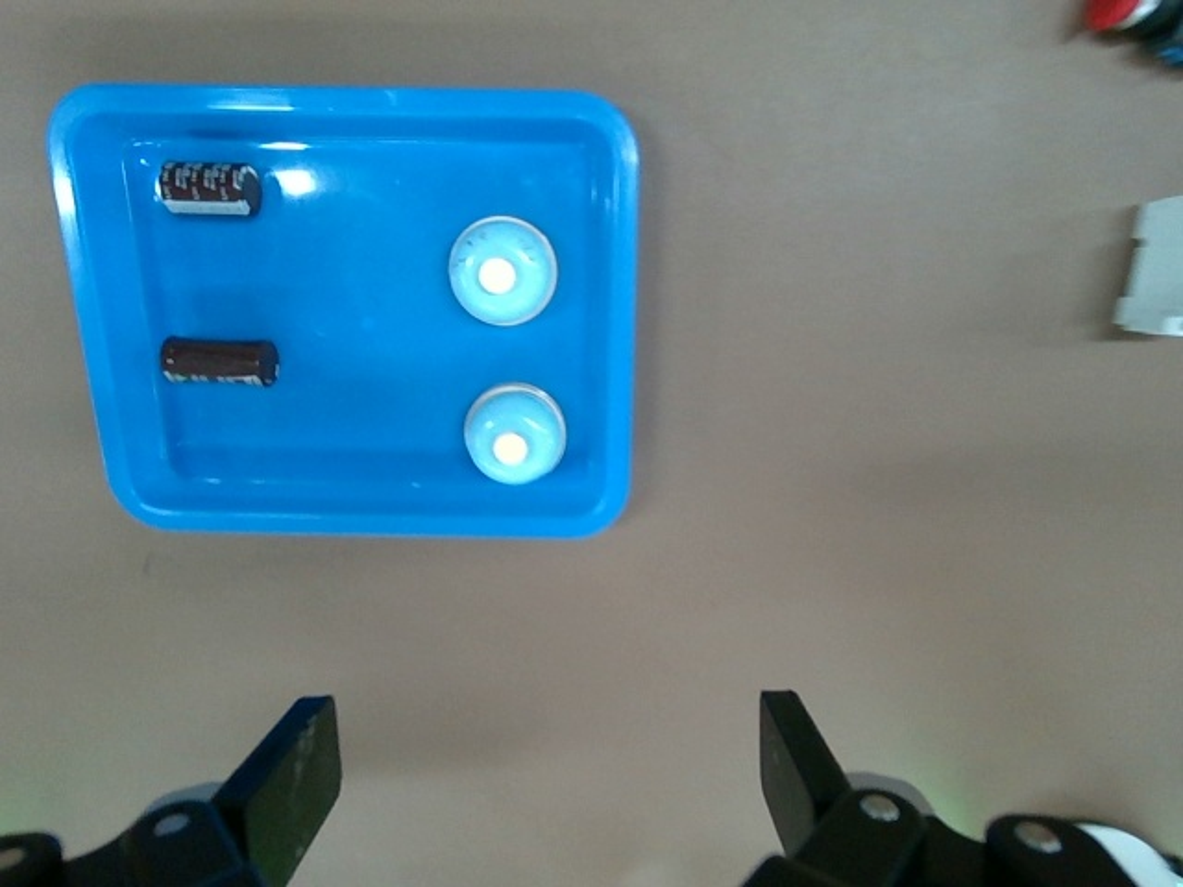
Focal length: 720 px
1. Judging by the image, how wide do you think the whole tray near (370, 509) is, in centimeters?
about 32.9 cm
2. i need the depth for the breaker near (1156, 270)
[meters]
about 0.417 m
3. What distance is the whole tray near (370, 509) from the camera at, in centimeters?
about 46.5 cm
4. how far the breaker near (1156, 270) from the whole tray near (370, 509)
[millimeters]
about 500 mm
